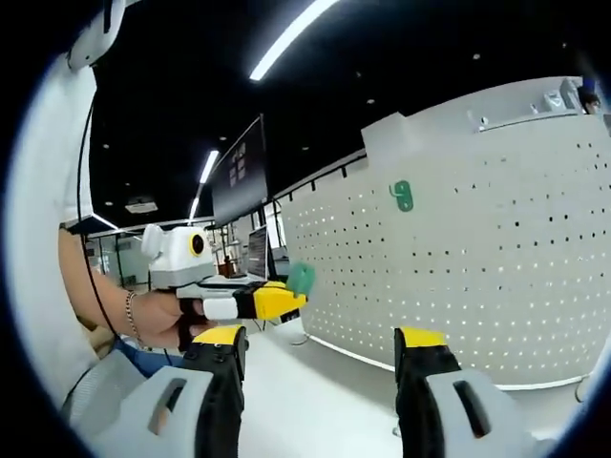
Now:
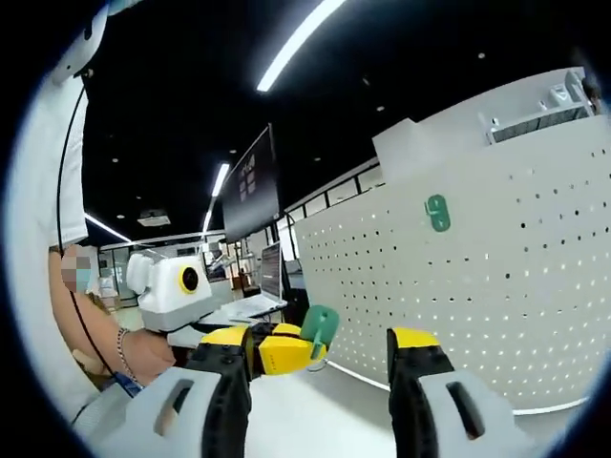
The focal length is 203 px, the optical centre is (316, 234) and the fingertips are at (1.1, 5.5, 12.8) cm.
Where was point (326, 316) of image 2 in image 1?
[306, 271]
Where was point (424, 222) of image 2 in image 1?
[391, 203]
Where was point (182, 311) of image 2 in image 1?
[190, 271]
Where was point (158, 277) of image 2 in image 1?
[172, 241]
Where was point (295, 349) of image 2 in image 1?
[282, 297]
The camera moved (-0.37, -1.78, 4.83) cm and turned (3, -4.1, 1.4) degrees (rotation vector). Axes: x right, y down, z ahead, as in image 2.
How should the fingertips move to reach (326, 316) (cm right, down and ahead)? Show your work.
Same point in image 1: (306, 271)
Lens distortion: too large to triangulate
Depth by eye ~ 16.6 cm
Right of the camera ~ 0.9 cm
Down from the camera ~ 7.1 cm
Offset = (right, down, depth) - fingertips = (0.9, 7.1, 16.6) - (1.1, 5.5, 12.8) = (-0.2, 1.6, 3.8) cm
Between the fingers? no
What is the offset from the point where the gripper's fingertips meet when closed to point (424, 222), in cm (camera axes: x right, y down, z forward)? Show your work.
Same point in image 1: (391, 203)
Lens distortion: too large to triangulate
Depth by eye ~ 23.0 cm
Right of the camera ~ 13.6 cm
Down from the camera ~ -1.5 cm
Offset = (right, down, depth) - fingertips = (13.6, -1.5, 23.0) - (1.1, 5.5, 12.8) = (12.5, -7.0, 10.2) cm
Between the fingers? no
